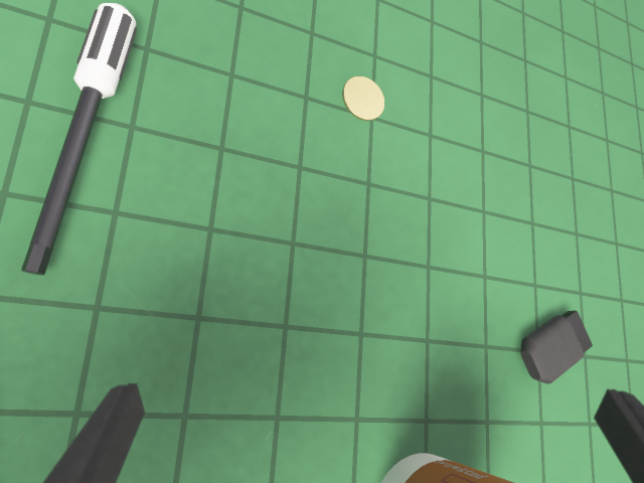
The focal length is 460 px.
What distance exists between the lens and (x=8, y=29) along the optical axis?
0.605 ft

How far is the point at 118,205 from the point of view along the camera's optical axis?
18.8 cm

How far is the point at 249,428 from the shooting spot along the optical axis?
0.628 feet

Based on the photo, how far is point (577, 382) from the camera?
272 mm

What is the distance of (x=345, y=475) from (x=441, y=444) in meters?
0.054

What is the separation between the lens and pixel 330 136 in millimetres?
237

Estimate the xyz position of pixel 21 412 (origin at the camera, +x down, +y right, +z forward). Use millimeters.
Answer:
(60, -106, 161)

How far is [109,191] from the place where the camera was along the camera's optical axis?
18.8cm

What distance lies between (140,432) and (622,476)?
0.274 metres

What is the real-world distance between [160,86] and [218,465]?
6.45 inches

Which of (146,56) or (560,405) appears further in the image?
(560,405)

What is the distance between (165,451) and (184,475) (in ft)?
0.040

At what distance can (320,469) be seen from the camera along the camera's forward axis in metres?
0.200

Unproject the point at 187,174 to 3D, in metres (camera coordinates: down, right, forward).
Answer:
(-0.030, -0.059, 0.202)

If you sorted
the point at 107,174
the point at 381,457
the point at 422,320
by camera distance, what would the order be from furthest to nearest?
the point at 422,320 → the point at 381,457 → the point at 107,174

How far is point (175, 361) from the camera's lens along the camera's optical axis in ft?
0.607

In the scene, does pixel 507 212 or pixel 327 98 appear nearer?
pixel 327 98
